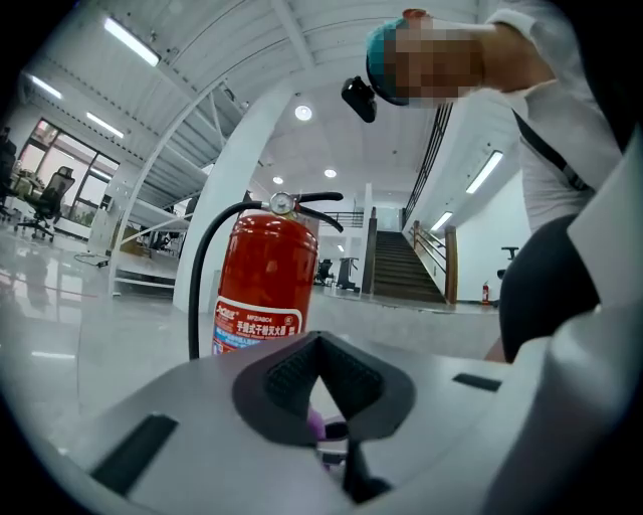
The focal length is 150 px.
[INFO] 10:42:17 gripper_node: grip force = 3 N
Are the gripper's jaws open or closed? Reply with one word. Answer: Open
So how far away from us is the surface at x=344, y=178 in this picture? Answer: 672 cm.
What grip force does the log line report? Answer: The log reports a grip force of 3 N.
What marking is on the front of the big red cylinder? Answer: It has a red, white and blue label with Chinese writing on it.
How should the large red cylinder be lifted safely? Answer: Upright, by its carrying handle.
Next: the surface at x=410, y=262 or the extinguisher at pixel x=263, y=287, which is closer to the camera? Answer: The extinguisher at pixel x=263, y=287.
